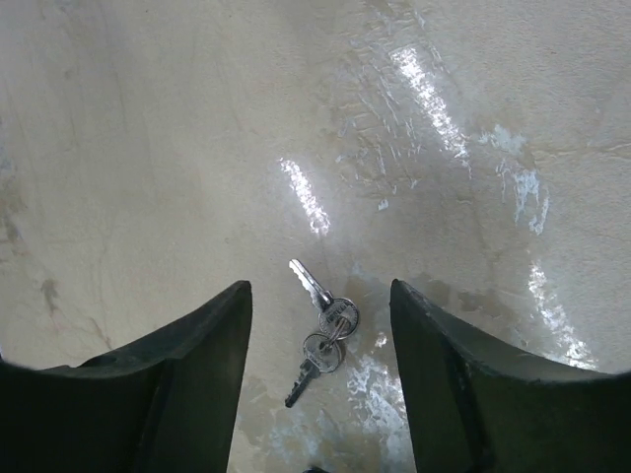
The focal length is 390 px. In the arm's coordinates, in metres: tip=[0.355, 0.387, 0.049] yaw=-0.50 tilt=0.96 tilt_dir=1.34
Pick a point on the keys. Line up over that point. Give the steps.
Keys: pixel (325, 330)
Spot straight below the gripper: (345, 283)
Error right in the picture ≈ -0.010 m
Error up in the picture ≈ -0.023 m
Picture right, in the arm's axes = (cos(yaw), sin(yaw)) = (cos(-0.50), sin(-0.50)) = (0.878, -0.479)
Picture up, in the arm's axes = (-sin(yaw), cos(yaw)) = (0.479, 0.878)
Move = error right * picture right + error up * picture up = -0.010 * (0.878, -0.479) + (-0.023) * (0.479, 0.878) = (-0.020, -0.015) m
Goal = tip + move = (0.355, 0.387) + (-0.020, -0.015) = (0.335, 0.372) m
Distance to move = sqrt((-0.020)^2 + (-0.015)^2) = 0.025 m
Lined up to begin with (within 0.02 m)? 0.025 >= 0.02, so no
